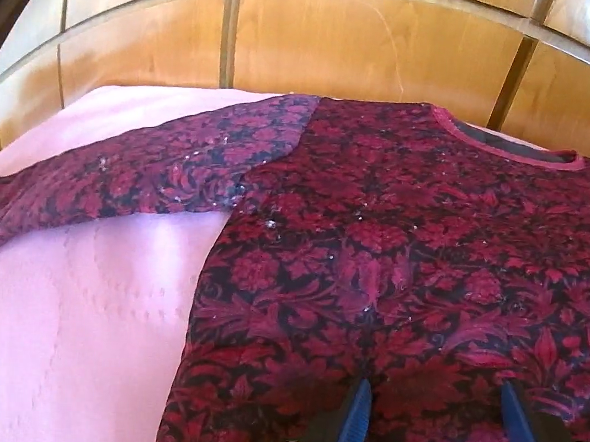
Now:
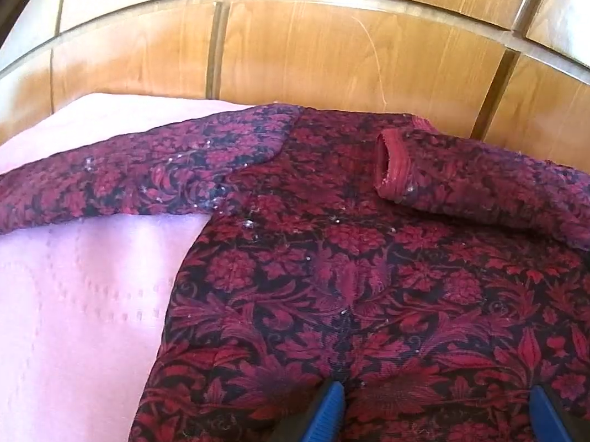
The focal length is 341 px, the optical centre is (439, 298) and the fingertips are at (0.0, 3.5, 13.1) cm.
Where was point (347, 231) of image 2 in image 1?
[369, 228]
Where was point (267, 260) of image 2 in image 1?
[290, 260]
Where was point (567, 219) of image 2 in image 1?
[586, 216]
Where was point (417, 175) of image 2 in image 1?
[437, 170]
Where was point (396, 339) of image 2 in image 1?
[420, 336]
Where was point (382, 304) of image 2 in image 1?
[405, 302]
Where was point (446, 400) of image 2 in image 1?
[467, 398]
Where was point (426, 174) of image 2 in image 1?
[446, 169]
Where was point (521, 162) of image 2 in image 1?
[539, 156]
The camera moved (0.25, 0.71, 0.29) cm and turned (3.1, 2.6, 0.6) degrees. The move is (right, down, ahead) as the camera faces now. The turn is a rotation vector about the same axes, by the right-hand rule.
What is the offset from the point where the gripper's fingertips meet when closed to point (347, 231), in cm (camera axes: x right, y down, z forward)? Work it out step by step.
Same point in image 1: (369, 228)
Lens distortion: small
Without the rotation = (369, 228) rotated by (-3.1, -2.6, -0.6) degrees = (353, 247)
Parallax in y = 247 - 231 = 16 px
Pixels from centre = 247 - 298 = -51 px
Depth = (focal length * move down - pixels from centre * move ahead) / parallax = (341 * 0.71 - (-51) * 0.29) / 16 = (242.11 - (-14.79)) / 16 = 256.9 / 16 = 16.1 cm
Right of the camera ~ -4.5 cm
Down from the camera ~ -3.3 cm
From the fingertips = (right, down, depth) - fingertips = (-4.5, -3.3, 16.1) - (0.0, 3.5, 13.1) = (-4.5, -6.8, 3.0) cm
Between the fingers? no
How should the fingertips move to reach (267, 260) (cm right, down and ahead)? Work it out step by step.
Same point in image 1: (290, 260)
Lens distortion: significant, but it mostly cancels in the depth
Without the rotation = (290, 260) rotated by (-3.1, -2.6, -0.6) degrees = (272, 280)
Parallax in y = 280 - 260 = 20 px
Pixels from centre = 280 - 298 = -18 px
Depth = (focal length * move down - pixels from centre * move ahead) / parallax = (341 * 0.71 - (-18) * 0.29) / 20 = (242.11 - (-5.22)) / 20 = 247.33 / 20 = 12.4 cm
Right of the camera ~ -7.0 cm
Down from the camera ~ -1.5 cm
From the fingertips = (right, down, depth) - fingertips = (-7.0, -1.5, 12.4) - (0.0, 3.5, 13.1) = (-7.0, -5.0, -0.7) cm
Between the fingers? no
